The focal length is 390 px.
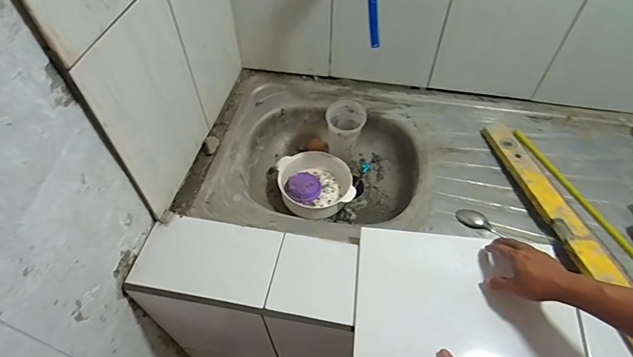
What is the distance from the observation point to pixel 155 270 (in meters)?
0.684

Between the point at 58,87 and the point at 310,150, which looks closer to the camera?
the point at 58,87

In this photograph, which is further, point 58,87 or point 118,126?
point 118,126

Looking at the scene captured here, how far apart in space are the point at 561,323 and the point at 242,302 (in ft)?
1.683

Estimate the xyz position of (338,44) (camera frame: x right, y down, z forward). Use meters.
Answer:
(0.055, -0.333, 0.968)

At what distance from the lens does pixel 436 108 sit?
3.219ft

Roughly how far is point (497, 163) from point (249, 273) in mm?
590

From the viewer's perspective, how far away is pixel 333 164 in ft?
3.213

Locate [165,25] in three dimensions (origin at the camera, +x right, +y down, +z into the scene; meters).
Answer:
(-0.259, -0.261, 0.665)

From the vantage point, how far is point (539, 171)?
0.819 meters

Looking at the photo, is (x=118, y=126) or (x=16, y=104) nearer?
(x=16, y=104)

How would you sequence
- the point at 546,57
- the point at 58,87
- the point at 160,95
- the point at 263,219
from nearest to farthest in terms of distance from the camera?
1. the point at 58,87
2. the point at 160,95
3. the point at 263,219
4. the point at 546,57

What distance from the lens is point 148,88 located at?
646 millimetres

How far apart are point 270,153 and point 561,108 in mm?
742

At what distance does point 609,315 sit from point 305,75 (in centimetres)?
81.0

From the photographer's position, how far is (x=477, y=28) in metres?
0.906

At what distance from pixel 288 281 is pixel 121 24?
474mm

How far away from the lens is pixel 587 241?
27.61 inches

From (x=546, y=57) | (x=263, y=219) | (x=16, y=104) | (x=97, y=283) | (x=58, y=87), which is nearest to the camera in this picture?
(x=16, y=104)

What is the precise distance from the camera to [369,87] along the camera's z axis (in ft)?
3.317

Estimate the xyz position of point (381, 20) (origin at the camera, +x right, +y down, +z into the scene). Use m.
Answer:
(0.153, -0.373, 0.918)

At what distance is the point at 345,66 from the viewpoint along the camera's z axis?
100.3 centimetres

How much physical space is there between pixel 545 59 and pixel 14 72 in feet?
3.397
